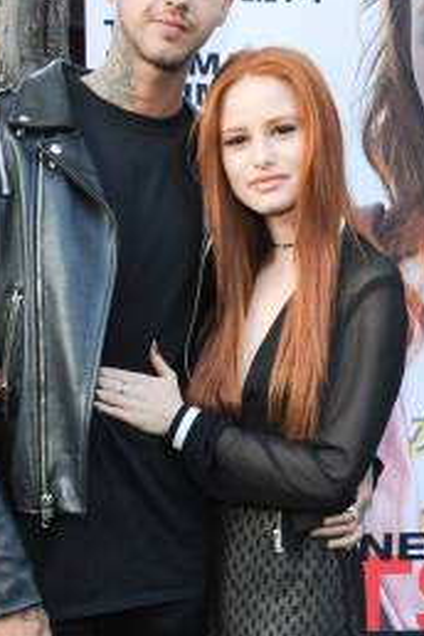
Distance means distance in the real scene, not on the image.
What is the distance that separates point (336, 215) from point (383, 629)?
93 cm

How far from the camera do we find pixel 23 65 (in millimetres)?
3879

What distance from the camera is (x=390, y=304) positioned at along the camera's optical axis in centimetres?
193

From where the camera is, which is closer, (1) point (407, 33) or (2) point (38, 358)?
(2) point (38, 358)

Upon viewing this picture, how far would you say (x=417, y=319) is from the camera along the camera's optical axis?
8.03 feet

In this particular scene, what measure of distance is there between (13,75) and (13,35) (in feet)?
0.43

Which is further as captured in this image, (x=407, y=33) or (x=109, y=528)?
(x=407, y=33)

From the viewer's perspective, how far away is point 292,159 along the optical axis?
195 cm

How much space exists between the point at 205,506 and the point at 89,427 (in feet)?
0.88

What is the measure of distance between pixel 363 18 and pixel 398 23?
0.07m

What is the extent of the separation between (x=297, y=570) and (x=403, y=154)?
857 mm

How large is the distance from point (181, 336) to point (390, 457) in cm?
63

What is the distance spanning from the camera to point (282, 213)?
6.58 feet

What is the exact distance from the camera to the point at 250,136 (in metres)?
1.95

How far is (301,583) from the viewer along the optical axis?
199 centimetres

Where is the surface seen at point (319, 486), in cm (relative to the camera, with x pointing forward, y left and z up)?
(187, -16, -25)

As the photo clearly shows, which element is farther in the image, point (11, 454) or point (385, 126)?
point (385, 126)

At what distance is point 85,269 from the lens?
1.89 metres

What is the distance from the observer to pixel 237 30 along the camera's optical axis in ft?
7.63

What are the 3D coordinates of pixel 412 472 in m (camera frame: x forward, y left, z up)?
(2.47, -0.40, -0.30)

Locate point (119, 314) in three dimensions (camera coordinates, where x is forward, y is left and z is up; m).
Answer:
(1.98, 0.14, 0.00)
